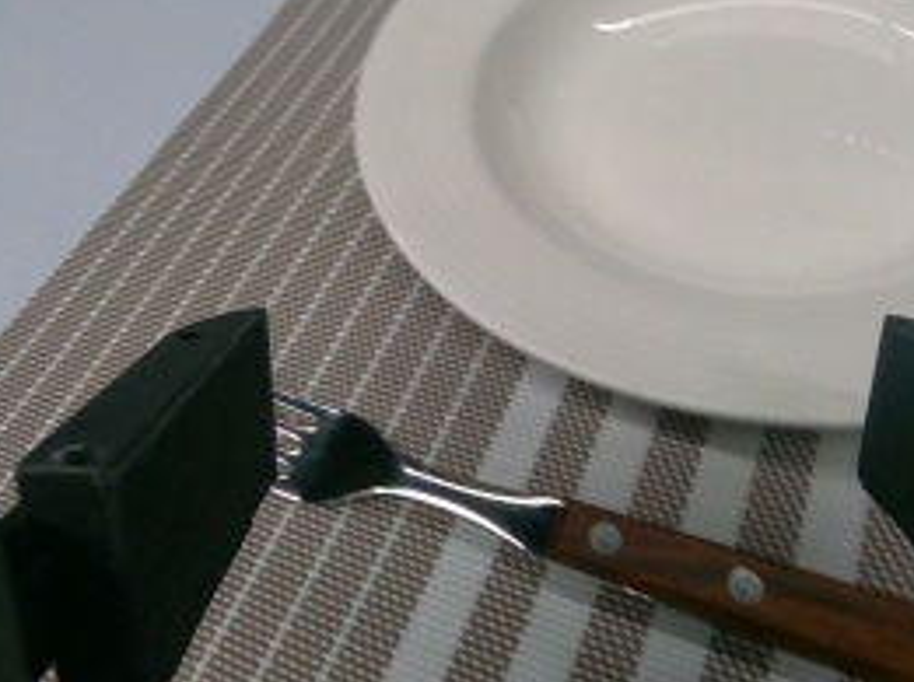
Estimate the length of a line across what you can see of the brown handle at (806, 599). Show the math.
Real span ≈ 1.4 cm
Edge pixels: (790, 647), (815, 574)
Span in the image = √((815 − 790)² + (647 − 574)²) = 77 px
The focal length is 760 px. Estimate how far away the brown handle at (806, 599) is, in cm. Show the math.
Distance from the camera = focal length × real span / span in the image = 760 × 1.4 / 77 = 13.8 cm
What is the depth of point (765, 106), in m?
0.219
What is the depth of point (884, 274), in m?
0.180
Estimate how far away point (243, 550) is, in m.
0.170
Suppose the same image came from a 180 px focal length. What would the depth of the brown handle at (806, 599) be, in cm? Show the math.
Distance from the camera = focal length × real span / span in the image = 180 × 1.4 / 77 = 3.3 cm
